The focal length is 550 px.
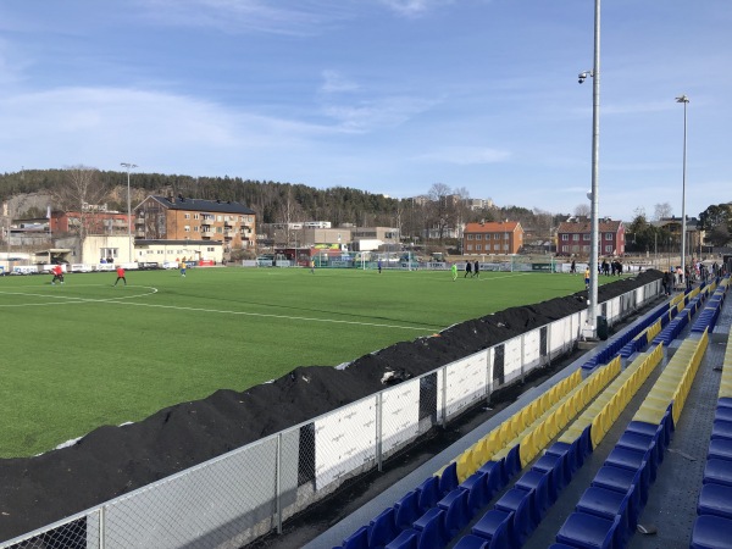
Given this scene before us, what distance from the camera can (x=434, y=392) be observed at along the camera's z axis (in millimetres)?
9359

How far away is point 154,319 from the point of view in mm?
22984

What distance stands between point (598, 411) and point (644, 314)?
1797cm

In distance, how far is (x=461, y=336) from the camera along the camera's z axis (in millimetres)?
14414

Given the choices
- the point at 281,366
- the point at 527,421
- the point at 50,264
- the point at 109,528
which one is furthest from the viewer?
the point at 50,264

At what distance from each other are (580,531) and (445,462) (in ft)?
10.1

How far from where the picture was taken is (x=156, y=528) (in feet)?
16.6

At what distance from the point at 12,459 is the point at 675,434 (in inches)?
372

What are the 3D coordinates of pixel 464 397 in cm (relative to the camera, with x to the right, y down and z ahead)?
(186, 232, 1038)

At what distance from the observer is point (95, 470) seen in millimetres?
5957

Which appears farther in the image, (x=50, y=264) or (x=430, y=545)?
(x=50, y=264)

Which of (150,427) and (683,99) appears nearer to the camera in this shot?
(150,427)

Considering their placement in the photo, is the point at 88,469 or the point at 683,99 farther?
the point at 683,99

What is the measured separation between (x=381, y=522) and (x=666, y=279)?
31.9 metres

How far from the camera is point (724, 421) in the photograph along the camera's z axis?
7.66 meters

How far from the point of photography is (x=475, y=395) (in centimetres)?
1081

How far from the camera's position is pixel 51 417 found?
9820 mm

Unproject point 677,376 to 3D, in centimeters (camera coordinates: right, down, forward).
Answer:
(604, 197, 1062)

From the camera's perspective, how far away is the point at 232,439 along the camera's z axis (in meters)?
7.30

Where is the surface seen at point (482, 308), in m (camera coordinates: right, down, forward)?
(5.62, 1.62, 26.44)

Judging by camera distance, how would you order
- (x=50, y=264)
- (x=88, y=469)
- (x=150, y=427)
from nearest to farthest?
(x=88, y=469)
(x=150, y=427)
(x=50, y=264)

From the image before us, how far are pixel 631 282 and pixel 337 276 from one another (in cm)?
2746

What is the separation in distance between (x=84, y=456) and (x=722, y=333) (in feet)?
62.6
